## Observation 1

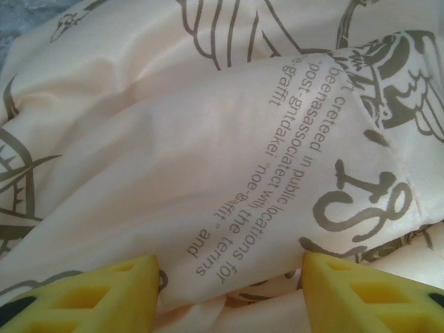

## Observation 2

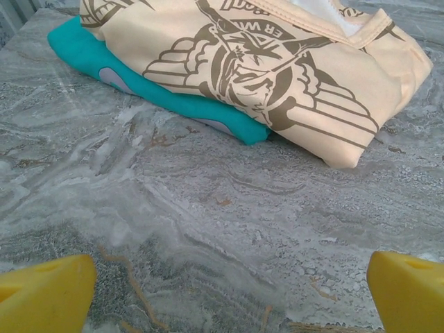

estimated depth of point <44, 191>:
18 cm
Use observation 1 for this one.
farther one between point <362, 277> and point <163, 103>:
point <163, 103>
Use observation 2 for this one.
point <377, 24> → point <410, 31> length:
13 cm
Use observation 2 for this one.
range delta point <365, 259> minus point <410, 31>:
-15 cm
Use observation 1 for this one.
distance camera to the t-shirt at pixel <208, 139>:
10 cm
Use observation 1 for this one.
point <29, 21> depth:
14 cm
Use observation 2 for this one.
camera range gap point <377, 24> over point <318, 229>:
5 cm
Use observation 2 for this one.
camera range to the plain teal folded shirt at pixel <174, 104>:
21 cm
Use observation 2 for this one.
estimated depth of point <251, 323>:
13 cm
